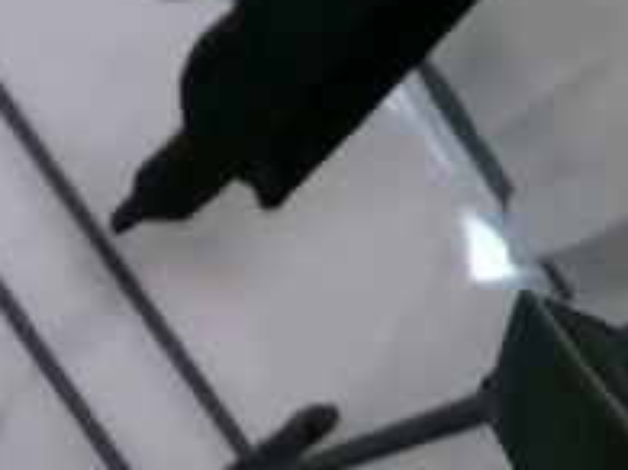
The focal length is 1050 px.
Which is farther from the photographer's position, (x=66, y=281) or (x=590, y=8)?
(x=590, y=8)

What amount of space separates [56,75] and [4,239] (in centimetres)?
23.1

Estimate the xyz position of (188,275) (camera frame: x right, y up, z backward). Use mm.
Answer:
(-146, -46, -1222)

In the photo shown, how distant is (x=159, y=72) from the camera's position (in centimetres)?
131.6

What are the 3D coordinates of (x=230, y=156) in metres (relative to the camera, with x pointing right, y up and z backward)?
(-0.060, 0.055, -0.746)

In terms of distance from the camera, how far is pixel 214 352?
1203 mm

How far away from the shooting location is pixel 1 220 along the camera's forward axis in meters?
1.111

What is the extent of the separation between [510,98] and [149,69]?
486 millimetres

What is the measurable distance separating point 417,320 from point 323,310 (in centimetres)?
13.9

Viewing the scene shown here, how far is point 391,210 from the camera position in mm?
1438

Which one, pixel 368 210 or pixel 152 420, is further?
pixel 368 210

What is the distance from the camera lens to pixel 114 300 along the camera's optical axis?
115.0 centimetres

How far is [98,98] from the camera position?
1.248 meters

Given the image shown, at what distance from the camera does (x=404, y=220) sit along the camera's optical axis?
4.745 feet

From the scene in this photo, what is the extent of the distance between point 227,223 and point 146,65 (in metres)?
0.221

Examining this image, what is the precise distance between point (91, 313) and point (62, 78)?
0.295 m

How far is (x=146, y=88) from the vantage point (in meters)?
1.295

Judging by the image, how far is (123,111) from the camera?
1263mm

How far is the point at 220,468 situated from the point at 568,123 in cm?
64.8

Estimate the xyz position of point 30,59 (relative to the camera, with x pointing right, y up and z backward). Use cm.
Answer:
(-33.1, 20.9, -121.6)
